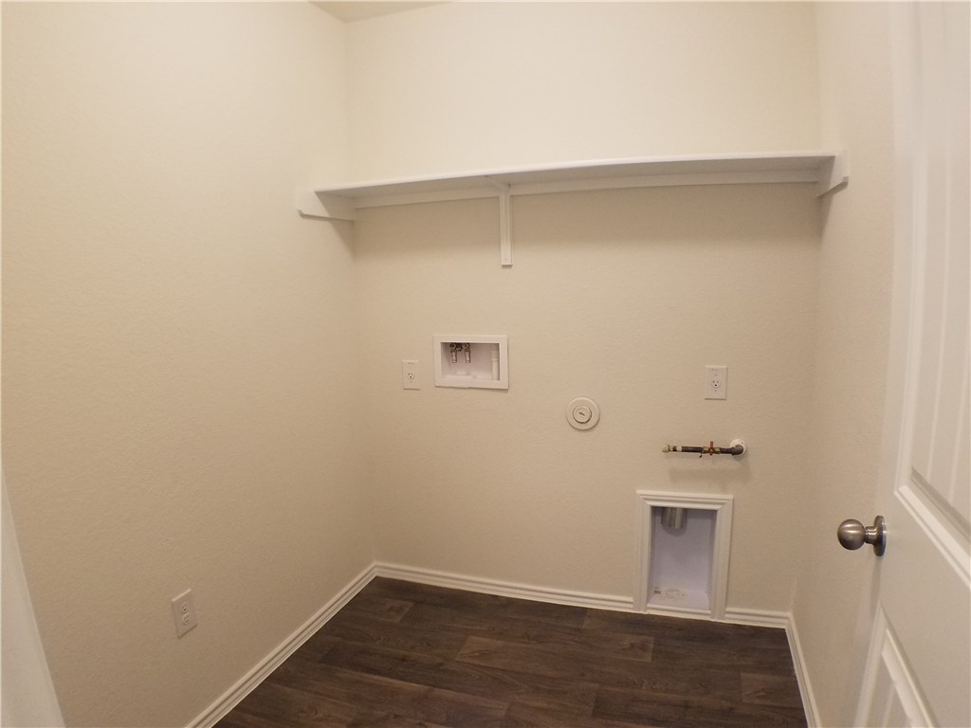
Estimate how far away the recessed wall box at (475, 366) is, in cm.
286.7
